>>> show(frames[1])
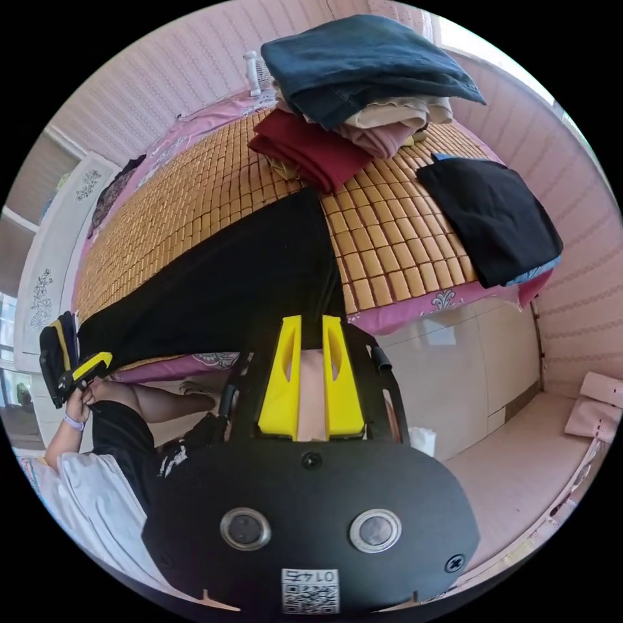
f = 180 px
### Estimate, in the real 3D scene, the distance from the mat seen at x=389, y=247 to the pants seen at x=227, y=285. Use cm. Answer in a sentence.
In the real scene, the mat seen at x=389, y=247 and the pants seen at x=227, y=285 are separated by 28.7 cm, point to point.

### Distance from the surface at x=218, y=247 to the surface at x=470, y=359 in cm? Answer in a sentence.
The actual distance between the surface at x=470, y=359 and the surface at x=218, y=247 is close to 112.5 cm.

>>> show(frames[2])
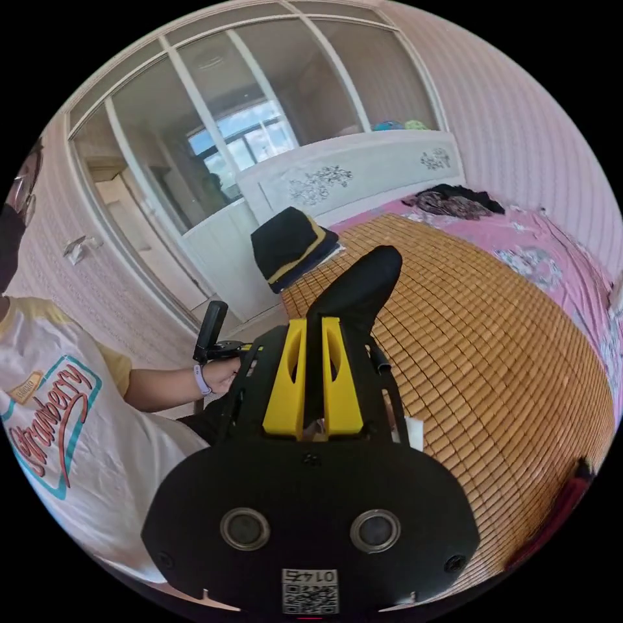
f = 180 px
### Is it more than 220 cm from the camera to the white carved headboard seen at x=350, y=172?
No.

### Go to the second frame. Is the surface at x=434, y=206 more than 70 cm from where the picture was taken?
Yes.

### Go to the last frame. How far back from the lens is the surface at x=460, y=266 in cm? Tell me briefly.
The depth of the surface at x=460, y=266 is 61.8 cm.

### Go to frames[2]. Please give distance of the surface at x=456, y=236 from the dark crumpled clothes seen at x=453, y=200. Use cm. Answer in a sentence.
The Euclidean distance from the surface at x=456, y=236 to the dark crumpled clothes seen at x=453, y=200 measures 44.2 cm.

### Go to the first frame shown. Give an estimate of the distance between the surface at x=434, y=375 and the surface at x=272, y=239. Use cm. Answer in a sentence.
The surface at x=434, y=375 and the surface at x=272, y=239 are 89.7 cm apart.

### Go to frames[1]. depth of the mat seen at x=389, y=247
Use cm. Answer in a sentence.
The photo places the mat seen at x=389, y=247 at a depth of 26.8 cm.

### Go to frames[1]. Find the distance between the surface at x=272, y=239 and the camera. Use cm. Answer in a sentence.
The camera sees the surface at x=272, y=239 at a depth of 30.2 cm.

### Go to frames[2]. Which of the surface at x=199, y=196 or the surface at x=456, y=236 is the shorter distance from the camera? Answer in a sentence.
In the depth comparison of the surface at x=199, y=196 and the surface at x=456, y=236, the closer one is the surface at x=456, y=236.

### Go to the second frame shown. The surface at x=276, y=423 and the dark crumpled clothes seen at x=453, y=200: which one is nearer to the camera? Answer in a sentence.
Of the surface at x=276, y=423 and the dark crumpled clothes seen at x=453, y=200, the camera is closer to the surface at x=276, y=423.

